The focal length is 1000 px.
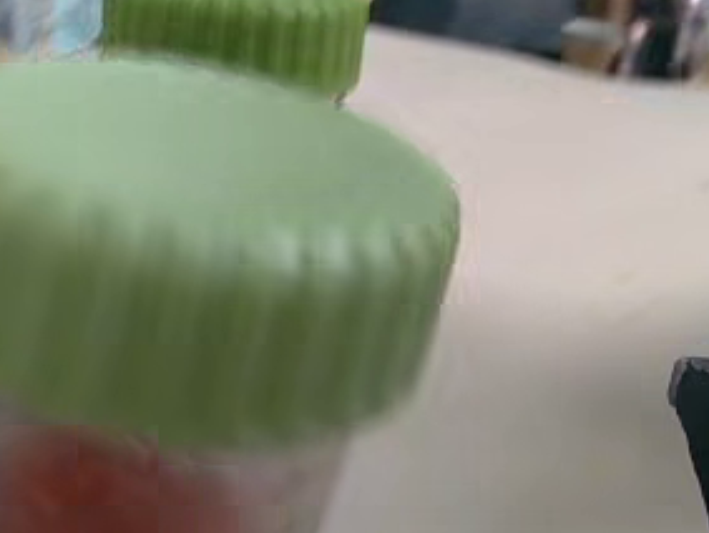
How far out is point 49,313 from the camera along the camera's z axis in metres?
0.050

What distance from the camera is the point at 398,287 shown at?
5.6 cm

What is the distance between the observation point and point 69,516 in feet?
0.192

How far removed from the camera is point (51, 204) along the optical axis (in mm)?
50

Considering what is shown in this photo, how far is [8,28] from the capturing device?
0.188m

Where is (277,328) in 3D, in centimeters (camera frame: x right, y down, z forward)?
(-0.4, 0.3, 5.2)

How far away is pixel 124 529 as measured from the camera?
0.194ft

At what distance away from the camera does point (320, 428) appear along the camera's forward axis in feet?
0.187

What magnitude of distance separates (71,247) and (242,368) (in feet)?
0.036

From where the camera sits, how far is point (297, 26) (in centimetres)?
11.6

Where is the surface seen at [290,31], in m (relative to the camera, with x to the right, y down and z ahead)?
(-0.008, -0.027, 0.116)

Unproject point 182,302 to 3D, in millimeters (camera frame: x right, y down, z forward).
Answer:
(-9, 2, 50)

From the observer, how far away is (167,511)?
59 mm
